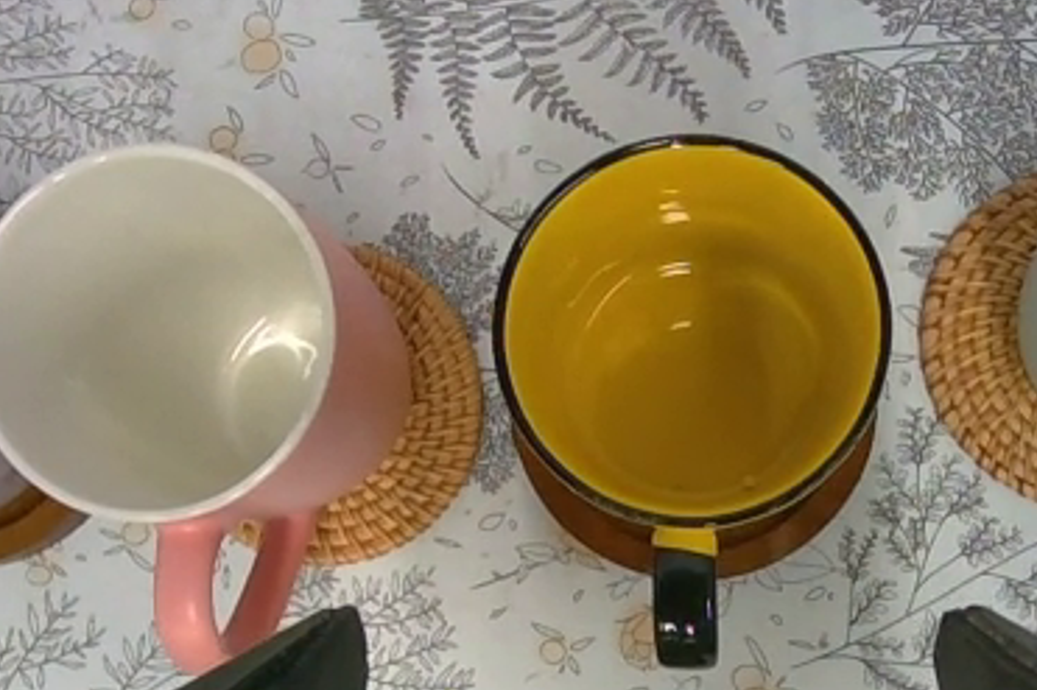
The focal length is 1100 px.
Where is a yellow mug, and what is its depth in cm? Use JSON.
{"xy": [691, 297], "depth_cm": 32.6}
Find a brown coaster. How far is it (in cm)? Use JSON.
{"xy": [1021, 442], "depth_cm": 32.7}
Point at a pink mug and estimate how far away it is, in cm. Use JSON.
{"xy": [188, 361], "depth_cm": 31.1}
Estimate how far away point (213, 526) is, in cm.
24.4
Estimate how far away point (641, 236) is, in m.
0.291
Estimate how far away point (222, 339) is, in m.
0.319
